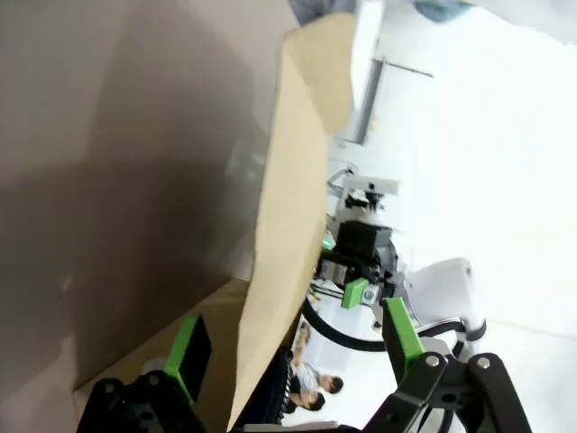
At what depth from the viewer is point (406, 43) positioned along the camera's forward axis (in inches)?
138.80

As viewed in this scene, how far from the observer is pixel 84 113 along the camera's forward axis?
0.10 m

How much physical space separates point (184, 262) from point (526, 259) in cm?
453.3

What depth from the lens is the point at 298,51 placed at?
98 millimetres

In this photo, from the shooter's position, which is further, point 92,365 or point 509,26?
point 509,26

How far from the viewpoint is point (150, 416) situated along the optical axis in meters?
0.09

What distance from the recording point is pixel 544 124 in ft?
10.40

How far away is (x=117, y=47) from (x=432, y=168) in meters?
4.05

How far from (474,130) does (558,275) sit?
7.543ft

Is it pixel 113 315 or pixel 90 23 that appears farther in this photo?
pixel 113 315

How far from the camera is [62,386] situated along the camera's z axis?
0.12m

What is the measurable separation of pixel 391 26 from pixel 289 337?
170.93 inches

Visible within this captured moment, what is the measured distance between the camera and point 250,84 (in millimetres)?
241

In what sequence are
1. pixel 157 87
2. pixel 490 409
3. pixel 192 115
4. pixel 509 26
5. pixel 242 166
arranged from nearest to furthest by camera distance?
1. pixel 490 409
2. pixel 157 87
3. pixel 192 115
4. pixel 242 166
5. pixel 509 26

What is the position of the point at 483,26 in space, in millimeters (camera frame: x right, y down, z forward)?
(2538, -2550, 3198)

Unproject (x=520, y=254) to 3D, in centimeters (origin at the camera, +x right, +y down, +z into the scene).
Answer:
(297.8, 43.3, 347.2)

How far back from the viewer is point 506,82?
3259 mm

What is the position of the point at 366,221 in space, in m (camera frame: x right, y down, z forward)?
(0.097, 0.000, 0.406)

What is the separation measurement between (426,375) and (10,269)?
14.9 cm

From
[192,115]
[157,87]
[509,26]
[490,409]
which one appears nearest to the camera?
[490,409]

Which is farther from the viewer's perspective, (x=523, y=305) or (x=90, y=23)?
(x=523, y=305)

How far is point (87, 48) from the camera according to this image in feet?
0.30

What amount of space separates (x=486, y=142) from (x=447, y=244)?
1.39m
